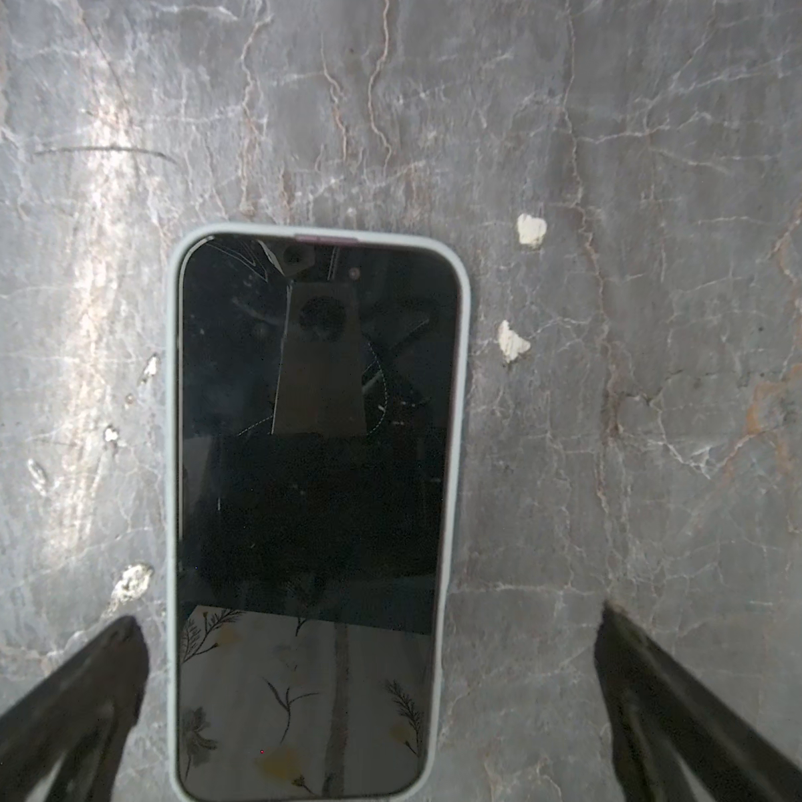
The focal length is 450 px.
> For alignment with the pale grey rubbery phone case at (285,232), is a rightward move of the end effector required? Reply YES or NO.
NO
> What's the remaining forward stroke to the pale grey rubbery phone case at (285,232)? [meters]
0.051
